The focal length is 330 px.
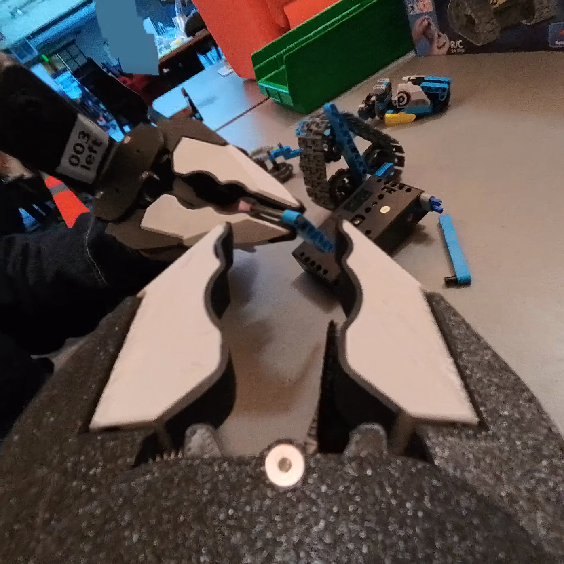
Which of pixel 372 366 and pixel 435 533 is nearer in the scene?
pixel 435 533

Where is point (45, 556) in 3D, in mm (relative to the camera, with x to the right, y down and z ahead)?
(-31, 35, 46)

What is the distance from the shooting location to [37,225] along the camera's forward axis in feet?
10.582

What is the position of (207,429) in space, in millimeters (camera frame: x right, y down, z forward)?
(-14, 27, 63)

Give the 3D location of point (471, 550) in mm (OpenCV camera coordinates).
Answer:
(25, 35, 45)

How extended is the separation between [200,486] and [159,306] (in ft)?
0.163

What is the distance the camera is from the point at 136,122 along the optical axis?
2871 millimetres

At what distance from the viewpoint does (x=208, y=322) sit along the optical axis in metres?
0.085

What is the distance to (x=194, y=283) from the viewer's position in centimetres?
9.8

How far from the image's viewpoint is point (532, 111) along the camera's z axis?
306 mm

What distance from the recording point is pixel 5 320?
0.369 m

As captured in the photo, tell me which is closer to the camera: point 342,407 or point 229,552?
point 229,552

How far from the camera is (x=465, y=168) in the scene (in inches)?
11.56

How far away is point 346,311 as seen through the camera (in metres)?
0.112

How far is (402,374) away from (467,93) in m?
0.450

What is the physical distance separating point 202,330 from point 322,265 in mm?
183

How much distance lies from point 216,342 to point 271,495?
0.036 metres

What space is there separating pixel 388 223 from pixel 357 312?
179mm

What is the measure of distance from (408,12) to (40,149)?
0.572m

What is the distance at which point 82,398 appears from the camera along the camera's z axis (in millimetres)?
69
